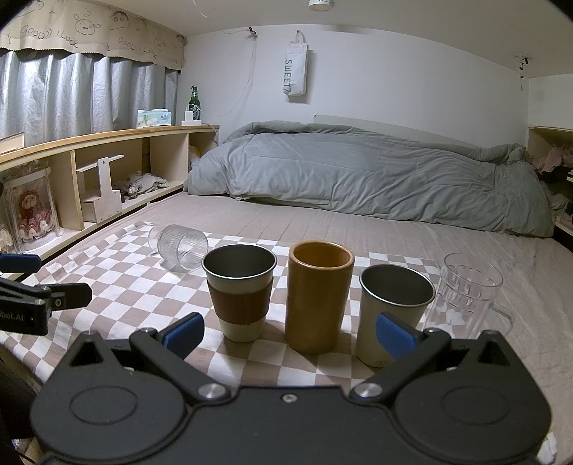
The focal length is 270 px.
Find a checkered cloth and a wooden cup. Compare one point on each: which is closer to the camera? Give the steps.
Checkered cloth: at (138, 291), depth: about 38.0 cm
Wooden cup: at (307, 323), depth: about 28.2 cm
Compare the depths: 28.2 < 38.0
Answer: wooden cup
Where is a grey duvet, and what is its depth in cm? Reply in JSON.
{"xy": [337, 168], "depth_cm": 109.9}
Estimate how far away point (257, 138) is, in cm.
121.6
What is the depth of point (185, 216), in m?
0.885
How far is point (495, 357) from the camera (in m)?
0.066
